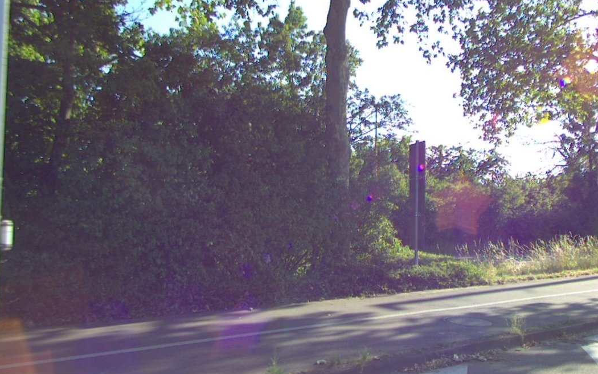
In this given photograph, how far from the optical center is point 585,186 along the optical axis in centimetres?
4023

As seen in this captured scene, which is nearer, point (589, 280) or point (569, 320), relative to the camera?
point (569, 320)

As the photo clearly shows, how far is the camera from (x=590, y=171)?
39186mm

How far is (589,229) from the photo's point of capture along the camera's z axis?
39.7 metres

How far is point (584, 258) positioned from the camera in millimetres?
17372

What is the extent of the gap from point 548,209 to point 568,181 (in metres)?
4.39

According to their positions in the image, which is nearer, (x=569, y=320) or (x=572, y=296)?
(x=569, y=320)

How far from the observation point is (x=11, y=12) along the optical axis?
2075 mm

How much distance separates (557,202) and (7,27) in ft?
156

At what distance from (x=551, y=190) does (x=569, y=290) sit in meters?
38.0

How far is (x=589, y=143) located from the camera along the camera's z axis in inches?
1697

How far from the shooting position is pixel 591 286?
12.5 m

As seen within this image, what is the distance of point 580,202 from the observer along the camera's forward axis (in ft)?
161

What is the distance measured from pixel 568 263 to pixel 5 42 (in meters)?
17.6

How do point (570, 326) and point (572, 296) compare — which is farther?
point (572, 296)

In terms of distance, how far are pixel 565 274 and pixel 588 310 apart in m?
5.91

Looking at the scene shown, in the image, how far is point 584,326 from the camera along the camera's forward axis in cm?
860

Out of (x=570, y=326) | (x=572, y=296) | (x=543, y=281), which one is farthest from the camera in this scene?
(x=543, y=281)

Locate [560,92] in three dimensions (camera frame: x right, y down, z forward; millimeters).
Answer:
(8100, -2792, 17610)

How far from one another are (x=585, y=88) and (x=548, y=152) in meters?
28.4

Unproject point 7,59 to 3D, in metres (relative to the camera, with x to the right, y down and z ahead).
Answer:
(-1.06, -0.44, 2.10)

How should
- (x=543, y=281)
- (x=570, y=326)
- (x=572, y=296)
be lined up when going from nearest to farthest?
1. (x=570, y=326)
2. (x=572, y=296)
3. (x=543, y=281)

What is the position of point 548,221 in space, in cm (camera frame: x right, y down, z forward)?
(1753, 241, 3942)
